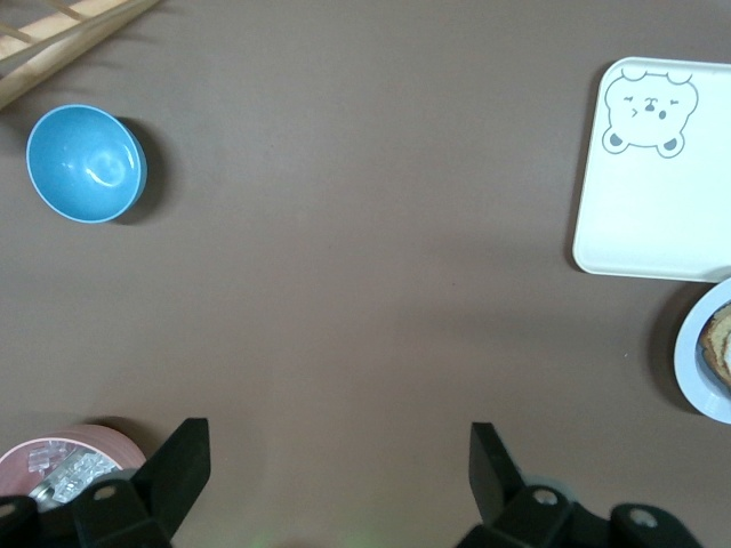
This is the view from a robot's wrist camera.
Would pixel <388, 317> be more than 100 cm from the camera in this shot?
No.
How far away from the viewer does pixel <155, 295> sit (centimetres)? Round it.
Depth: 60 cm.
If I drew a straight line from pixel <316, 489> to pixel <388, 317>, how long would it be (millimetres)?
Roughly 285 mm in a straight line.
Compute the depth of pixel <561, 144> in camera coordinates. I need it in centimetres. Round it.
Approximately 56 cm.
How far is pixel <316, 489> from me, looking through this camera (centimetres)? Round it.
66 cm or so.
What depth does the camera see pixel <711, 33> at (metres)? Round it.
Around 0.53 m.
